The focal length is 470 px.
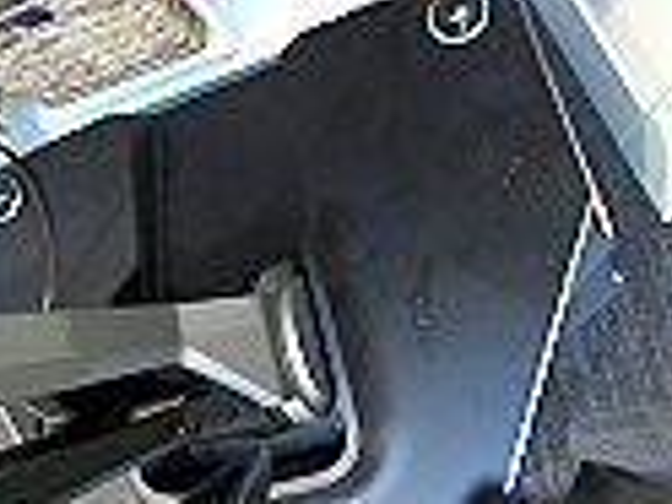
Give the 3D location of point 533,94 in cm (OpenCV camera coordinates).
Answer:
(16.8, -13.3, 39.9)

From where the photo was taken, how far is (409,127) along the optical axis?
1.408 feet

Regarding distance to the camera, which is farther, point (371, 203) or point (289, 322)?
point (371, 203)

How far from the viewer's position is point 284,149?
0.505 metres

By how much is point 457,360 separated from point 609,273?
160mm

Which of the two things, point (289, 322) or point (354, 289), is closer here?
point (289, 322)

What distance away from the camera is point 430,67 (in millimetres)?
433

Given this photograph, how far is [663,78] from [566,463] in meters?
0.473

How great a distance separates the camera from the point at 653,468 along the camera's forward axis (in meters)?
0.581

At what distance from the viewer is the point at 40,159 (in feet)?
1.861

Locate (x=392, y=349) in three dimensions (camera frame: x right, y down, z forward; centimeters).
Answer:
(4.8, 8.2, 39.4)

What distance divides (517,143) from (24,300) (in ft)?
1.776

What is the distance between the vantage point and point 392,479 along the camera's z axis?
1.227 ft

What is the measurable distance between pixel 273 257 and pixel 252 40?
0.414 meters

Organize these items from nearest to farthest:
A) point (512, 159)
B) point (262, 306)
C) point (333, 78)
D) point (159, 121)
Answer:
point (262, 306)
point (512, 159)
point (333, 78)
point (159, 121)

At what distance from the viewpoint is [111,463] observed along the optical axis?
0.672 feet

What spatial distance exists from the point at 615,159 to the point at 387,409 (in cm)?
48.6

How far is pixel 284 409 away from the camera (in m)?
0.339

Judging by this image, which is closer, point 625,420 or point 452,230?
point 452,230

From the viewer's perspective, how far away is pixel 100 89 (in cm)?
76.5

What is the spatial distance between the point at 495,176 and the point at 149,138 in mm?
396

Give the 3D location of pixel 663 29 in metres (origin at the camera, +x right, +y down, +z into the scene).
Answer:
(0.276, -0.187, 0.394)

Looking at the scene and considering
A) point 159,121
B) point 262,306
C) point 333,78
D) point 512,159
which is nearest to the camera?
point 262,306
